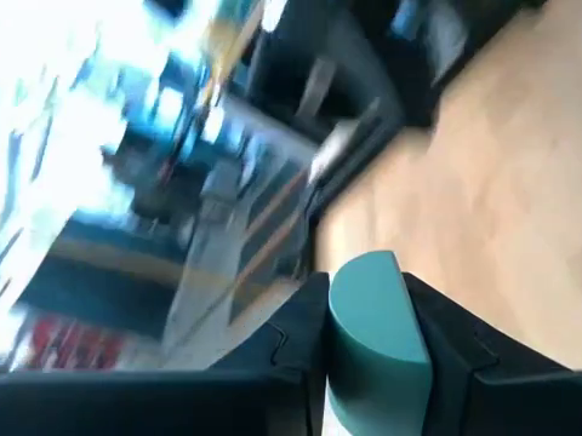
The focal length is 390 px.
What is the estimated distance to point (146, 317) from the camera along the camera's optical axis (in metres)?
4.175

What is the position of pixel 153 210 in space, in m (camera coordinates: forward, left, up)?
(4.170, 1.387, 0.080)

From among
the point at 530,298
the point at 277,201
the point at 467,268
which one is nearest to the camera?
the point at 530,298

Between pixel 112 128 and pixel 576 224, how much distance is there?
422.8 centimetres

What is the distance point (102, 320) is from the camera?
4.050m

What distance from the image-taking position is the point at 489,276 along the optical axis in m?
0.299

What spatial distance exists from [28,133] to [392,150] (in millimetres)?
4107

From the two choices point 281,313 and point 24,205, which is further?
point 24,205

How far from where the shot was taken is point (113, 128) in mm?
3939

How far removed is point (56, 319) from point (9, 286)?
1.579ft

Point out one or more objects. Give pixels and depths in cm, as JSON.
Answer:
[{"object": "teal block", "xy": [366, 317], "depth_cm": 7.9}]

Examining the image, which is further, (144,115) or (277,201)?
(144,115)

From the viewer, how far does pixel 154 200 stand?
163.66 inches

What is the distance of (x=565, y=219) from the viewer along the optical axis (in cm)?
25.9

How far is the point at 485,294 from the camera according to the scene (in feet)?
0.967

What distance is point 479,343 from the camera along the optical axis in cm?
6.2

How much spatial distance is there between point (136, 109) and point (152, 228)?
46.37 inches

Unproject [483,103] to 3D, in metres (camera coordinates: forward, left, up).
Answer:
(0.389, -0.200, 0.119)
